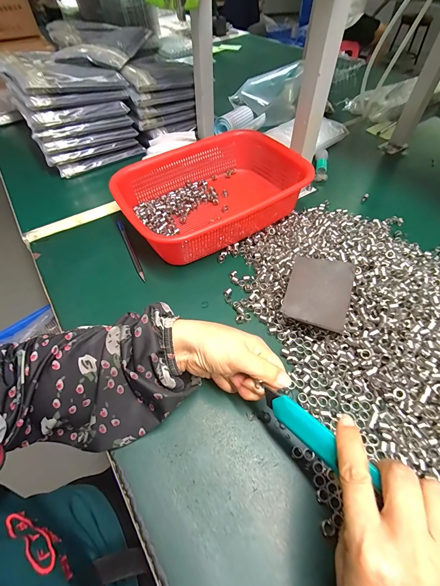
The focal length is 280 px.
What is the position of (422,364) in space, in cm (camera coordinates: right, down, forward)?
(21.1, 7.5, 29.2)

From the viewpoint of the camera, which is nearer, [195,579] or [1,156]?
[195,579]

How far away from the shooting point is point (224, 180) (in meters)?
0.550

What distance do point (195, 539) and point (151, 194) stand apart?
47.6cm

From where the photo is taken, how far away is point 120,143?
0.616 m

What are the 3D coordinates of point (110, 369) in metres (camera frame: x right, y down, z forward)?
(-0.102, 0.071, 0.261)

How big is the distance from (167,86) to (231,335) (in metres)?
0.588

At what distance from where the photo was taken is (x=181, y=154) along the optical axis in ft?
1.614

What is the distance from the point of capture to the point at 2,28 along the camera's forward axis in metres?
0.988

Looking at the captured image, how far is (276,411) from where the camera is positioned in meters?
0.238

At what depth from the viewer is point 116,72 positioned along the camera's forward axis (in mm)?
572

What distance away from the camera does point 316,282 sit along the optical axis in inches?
12.78

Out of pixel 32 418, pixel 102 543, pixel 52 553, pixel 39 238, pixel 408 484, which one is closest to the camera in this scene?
pixel 408 484

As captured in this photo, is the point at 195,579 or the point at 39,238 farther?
the point at 39,238

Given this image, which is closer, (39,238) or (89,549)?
(89,549)

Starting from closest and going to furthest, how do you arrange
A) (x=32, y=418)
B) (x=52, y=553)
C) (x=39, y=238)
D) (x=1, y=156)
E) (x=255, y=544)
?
1. (x=52, y=553)
2. (x=255, y=544)
3. (x=32, y=418)
4. (x=39, y=238)
5. (x=1, y=156)

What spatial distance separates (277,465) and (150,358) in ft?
0.509

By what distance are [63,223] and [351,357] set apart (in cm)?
49.3

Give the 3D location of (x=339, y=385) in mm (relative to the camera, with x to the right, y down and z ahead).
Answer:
(128, 99, 301)

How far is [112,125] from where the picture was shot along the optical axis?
59.0 cm

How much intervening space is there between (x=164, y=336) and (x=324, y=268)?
0.198 m

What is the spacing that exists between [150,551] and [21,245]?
2.134 m

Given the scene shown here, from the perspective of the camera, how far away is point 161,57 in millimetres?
691
